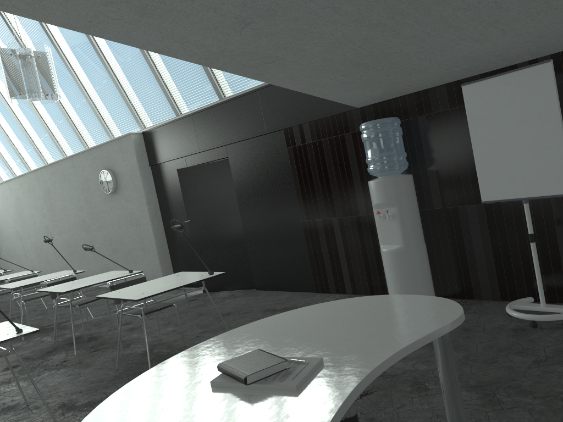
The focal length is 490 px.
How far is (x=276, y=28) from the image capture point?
306cm

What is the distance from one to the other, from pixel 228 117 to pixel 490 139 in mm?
3501

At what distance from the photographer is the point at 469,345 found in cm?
347

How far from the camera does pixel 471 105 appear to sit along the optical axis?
151 inches

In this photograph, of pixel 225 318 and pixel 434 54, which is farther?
pixel 225 318

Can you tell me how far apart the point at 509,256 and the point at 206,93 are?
13.9 feet

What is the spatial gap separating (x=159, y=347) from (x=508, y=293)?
10.6ft

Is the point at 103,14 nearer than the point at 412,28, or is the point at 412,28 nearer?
the point at 103,14

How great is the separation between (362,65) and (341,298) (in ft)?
8.66

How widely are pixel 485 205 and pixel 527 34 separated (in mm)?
1485

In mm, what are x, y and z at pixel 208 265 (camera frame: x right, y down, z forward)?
(-1033, 775, 6911)

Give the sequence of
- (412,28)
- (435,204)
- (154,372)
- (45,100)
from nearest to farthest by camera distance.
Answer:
(154,372)
(412,28)
(45,100)
(435,204)

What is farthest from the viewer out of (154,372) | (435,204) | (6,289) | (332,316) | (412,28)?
(6,289)

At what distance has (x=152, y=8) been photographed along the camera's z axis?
8.90ft

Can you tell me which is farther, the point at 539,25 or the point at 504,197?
the point at 504,197

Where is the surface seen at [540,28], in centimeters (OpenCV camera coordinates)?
(174, -122, 327)

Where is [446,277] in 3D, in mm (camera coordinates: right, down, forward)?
(1573, 638, 4657)

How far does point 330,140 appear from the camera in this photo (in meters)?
5.29

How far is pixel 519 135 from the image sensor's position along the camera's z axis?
11.9ft

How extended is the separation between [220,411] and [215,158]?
5.50m

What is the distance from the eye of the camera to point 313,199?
5589mm

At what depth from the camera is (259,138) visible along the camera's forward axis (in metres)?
6.03

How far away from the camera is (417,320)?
1849 mm
